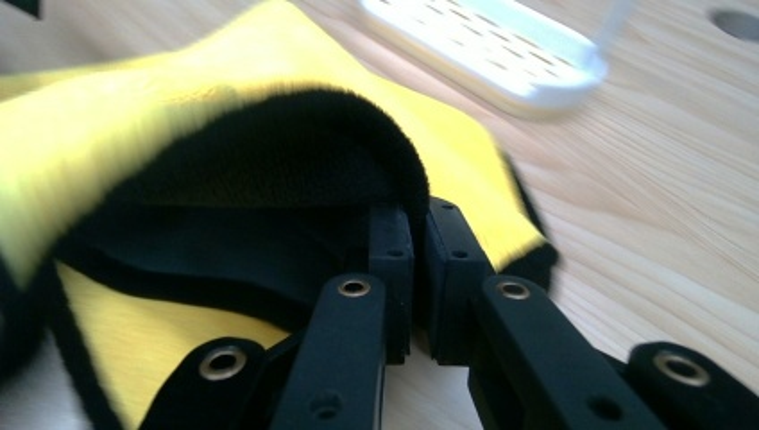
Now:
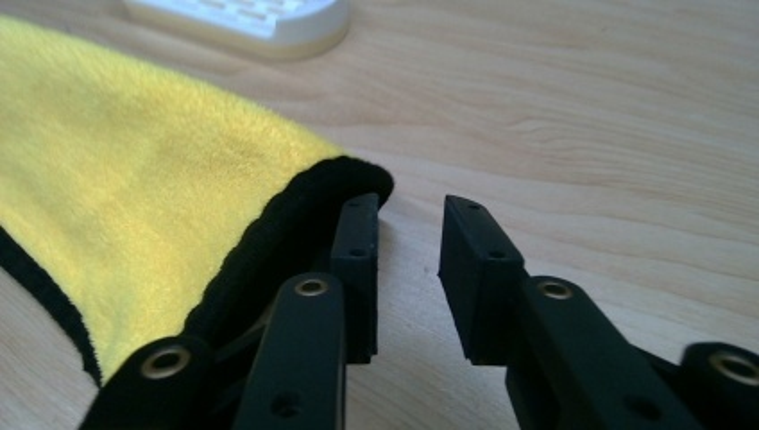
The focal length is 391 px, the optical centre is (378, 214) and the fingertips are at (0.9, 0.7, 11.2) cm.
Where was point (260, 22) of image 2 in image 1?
[502, 73]
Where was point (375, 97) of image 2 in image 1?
[616, 186]
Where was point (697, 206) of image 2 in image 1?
out of view
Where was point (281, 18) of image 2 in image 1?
[535, 82]
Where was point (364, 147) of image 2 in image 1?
[608, 238]
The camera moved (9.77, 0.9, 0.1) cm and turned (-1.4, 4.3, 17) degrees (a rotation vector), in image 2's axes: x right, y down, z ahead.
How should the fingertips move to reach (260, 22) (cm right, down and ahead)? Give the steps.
Same point in image 1: (502, 73)
Lens distortion: small
With the camera's turn undone = (502, 73) rotated by (1.4, -4.3, -17) degrees = (425, 39)
Disparity in x = 425 − 260 = 165 px
Pixels from centre = 425 − 378 = 47 px
Depth = (focal length × move right − pixels from centre × move ahead) ÷ disparity = (391 × 9.77 − 47 × 0.1) ÷ 165 = (3820.07 − 4.7) ÷ 165 = 3815.37 ÷ 165 = 23.1 cm
Right of the camera = (x − centre x) × depth ÷ focal length = (260 − 378) × 23.1 ÷ 391 = -7.0 cm
Down from the camera = (y − centre y) × depth ÷ focal length = (22 − 214) × 23.1 ÷ 391 = -11.3 cm
From the fingertips = (right, down, depth) − fingertips = (-7.0, -11.3, 23.1) − (0.9, 0.7, 11.2) = (-7.9, -12.0, 11.9) cm
Would closing now pinch that exact spot? no
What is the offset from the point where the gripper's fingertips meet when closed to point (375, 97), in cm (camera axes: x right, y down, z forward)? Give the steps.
Same point in image 1: (616, 186)
Lens distortion: small
With the camera's turn undone = (616, 186) rotated by (1.4, -4.3, -17) degrees = (560, 116)
Disparity in x = 560 − 375 = 185 px
Pixels from centre = 560 − 378 = 182 px
Depth = (focal length × move right − pixels from centre × move ahead) ÷ disparity = (391 × 9.77 − 182 × 0.1) ÷ 185 = (3820.07 − 18.2) ÷ 185 = 3801.87 ÷ 185 = 20.6 cm
Right of the camera = (x − centre x) × depth ÷ focal length = (375 − 378) × 20.6 ÷ 391 = -0.2 cm
Down from the camera = (y − centre y) × depth ÷ focal length = (97 − 214) × 20.6 ÷ 391 = -6.2 cm
From the fingertips = (right, down, depth) − fingertips = (-0.2, -6.2, 20.6) − (0.9, 0.7, 11.2) = (-1.1, -6.9, 9.4) cm
Would closing now pinch that exact spot? no
